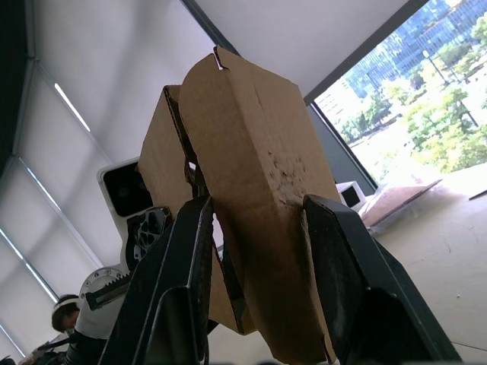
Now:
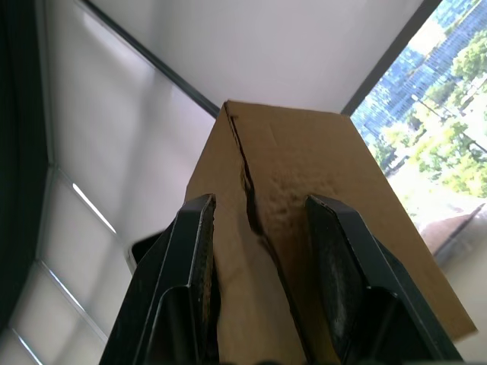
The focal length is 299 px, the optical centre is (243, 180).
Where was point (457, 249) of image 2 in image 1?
[406, 214]
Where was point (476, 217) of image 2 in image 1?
[431, 190]
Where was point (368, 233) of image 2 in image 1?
on the gripper
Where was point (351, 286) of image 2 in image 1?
on the gripper
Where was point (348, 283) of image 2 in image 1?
on the gripper
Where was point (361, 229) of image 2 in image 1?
on the gripper
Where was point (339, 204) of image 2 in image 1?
on the gripper
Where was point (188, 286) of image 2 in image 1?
on the gripper
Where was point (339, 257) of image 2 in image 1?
on the gripper
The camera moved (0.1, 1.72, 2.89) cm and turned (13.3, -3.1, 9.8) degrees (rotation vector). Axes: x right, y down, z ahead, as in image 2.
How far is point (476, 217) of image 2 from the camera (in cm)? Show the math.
Match in image 1: (431, 190)
Lens distortion: too large to triangulate
Estimated depth ≈ 46.6 cm
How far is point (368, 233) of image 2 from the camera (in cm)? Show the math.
Match in image 1: it moves with the camera, so can't triangulate
Estimated depth ≈ 7.4 cm
